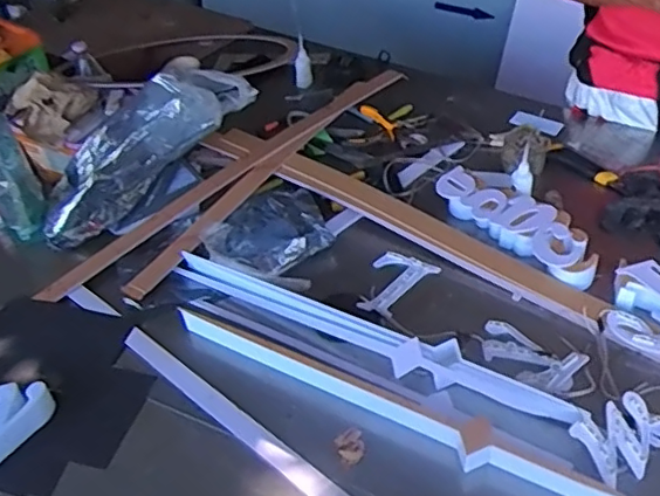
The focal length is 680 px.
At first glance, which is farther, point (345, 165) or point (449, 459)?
point (345, 165)

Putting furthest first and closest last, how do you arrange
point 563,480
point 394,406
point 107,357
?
point 107,357 > point 394,406 > point 563,480

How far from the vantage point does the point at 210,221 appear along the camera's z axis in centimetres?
117.8

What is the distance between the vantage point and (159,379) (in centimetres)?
96.5

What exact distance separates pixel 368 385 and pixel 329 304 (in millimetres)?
150

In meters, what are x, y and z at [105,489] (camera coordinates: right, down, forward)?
(-0.275, 0.296, 0.834)

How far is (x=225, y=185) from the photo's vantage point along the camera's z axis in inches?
48.46

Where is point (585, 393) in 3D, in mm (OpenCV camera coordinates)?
(311, 177, 826)

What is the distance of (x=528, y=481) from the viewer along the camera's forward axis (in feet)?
2.542

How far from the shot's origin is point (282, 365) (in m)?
0.950

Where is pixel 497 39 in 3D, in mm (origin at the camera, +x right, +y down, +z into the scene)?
(592, -737, 2396)

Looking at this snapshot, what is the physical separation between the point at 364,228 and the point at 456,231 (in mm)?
153

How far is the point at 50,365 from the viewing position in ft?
3.296

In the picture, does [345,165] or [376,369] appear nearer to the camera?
[376,369]

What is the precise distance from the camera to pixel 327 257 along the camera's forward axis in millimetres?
1091

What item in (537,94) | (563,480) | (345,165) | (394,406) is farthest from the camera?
(537,94)

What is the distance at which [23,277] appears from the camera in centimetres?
120.1

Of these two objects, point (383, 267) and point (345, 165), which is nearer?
point (383, 267)

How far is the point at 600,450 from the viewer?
30.27 inches

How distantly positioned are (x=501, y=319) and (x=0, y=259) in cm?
87.4

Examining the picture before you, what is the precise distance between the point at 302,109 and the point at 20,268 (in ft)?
2.114

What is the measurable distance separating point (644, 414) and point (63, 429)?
0.746 metres

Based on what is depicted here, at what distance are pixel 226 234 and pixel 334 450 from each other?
43.5cm
